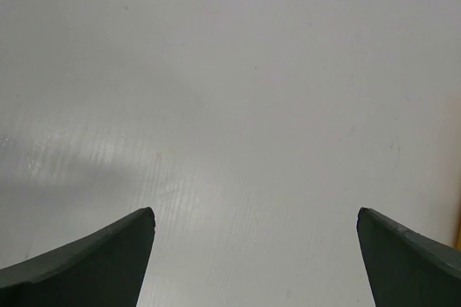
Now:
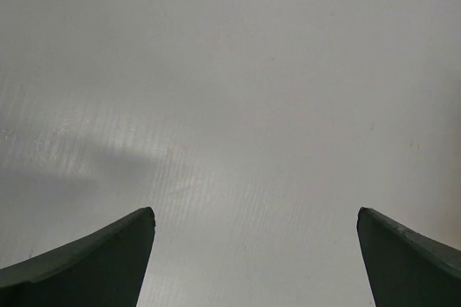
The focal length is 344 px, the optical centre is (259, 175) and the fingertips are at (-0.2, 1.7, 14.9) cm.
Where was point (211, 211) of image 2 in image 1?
[200, 212]
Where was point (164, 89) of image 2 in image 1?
[152, 97]
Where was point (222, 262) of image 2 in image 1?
[212, 260]
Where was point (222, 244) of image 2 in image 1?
[211, 244]
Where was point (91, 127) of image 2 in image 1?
[84, 133]
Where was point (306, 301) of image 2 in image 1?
[296, 299]
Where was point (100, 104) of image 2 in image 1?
[92, 111]
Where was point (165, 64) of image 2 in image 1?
[152, 73]
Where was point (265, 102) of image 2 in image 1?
[249, 108]
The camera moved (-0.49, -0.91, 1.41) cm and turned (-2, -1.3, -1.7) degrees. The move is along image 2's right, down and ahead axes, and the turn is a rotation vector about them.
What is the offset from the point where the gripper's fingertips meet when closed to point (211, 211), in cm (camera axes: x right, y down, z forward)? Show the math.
Match in image 1: (200, 212)
Lens distortion: small
With the camera's turn undone = (200, 212) rotated by (2, 1.3, 1.7) degrees = (207, 198)
Disparity in y = 198 − 211 = -13 px
Pixels from centre = 198 − 175 = 23 px
Depth = (focal length × move down − pixels from centre × move ahead) / disparity = (344 × (-0.91) − 23 × 1.41) / (-13) = (-313.04 − 32.43) / (-13) = -345.47 / (-13) = 26.6 cm
Right of the camera = (x − centre x) × depth / focal length = (211 − 259) × 26.6 / 344 = -3.7 cm
Down from the camera = (y − centre y) × depth / focal length = (211 − 175) × 26.6 / 344 = 2.8 cm
From the fingertips = (right, down, depth) − fingertips = (-3.7, 2.8, 26.6) − (-0.2, 1.7, 14.9) = (-3.5, 1.1, 11.7) cm
Would the fingertips close on that exact spot? no
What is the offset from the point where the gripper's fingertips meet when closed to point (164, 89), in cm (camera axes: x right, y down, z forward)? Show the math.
Match in image 1: (152, 97)
Lens distortion: small
With the camera's turn undone = (152, 97) rotated by (2, 1.3, 1.7) degrees = (162, 82)
Disparity in y = 82 − 89 = -7 px, too small to triangulate
Depth by eye ≈ 22.9 cm
Right of the camera = (x − centre x) × depth / focal length = (164 − 259) × 22.9 / 344 = -6.3 cm
Down from the camera = (y − centre y) × depth / focal length = (89 − 175) × 22.9 / 344 = -5.7 cm
From the fingertips = (right, down, depth) − fingertips = (-6.3, -5.7, 22.9) − (-0.2, 1.7, 14.9) = (-6.1, -7.4, 8.0) cm
Would the fingertips close on that exact spot? no
